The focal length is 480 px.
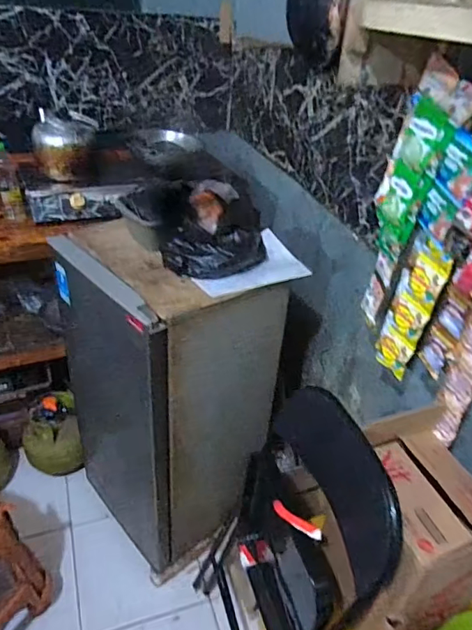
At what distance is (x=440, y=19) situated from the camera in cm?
69.4

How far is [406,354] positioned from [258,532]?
24.76 inches

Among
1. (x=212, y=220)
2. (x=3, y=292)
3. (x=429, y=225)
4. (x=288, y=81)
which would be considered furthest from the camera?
(x=3, y=292)

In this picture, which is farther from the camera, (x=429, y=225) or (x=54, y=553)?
(x=54, y=553)

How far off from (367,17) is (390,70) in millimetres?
176

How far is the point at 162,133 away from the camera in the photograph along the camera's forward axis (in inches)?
70.12

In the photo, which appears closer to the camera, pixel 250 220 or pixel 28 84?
pixel 250 220

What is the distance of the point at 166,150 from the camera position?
1805 mm

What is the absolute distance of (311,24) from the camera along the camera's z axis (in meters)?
1.374

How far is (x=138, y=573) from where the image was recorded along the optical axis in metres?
1.535

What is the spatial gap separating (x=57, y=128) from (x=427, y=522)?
154.9 cm

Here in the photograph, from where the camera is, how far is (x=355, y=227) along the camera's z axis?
1.439 meters

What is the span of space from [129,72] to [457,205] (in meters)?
1.535

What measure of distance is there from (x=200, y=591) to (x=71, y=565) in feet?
1.478

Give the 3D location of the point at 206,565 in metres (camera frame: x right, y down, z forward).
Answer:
(-0.098, 0.826, 1.527)

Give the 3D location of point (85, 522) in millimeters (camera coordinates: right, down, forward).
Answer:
(-541, 751, 1683)

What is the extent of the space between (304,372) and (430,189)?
3.286ft

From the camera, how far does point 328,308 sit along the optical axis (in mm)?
1650

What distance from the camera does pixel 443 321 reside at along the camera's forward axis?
991 mm

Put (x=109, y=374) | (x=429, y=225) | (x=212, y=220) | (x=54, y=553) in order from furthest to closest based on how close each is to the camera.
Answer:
1. (x=54, y=553)
2. (x=109, y=374)
3. (x=212, y=220)
4. (x=429, y=225)

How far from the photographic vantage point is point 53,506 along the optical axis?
1.762 metres

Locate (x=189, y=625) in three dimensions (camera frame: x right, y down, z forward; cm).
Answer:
(-14.1, 95.3, 141.4)

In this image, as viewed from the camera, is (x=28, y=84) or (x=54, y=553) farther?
(x=28, y=84)
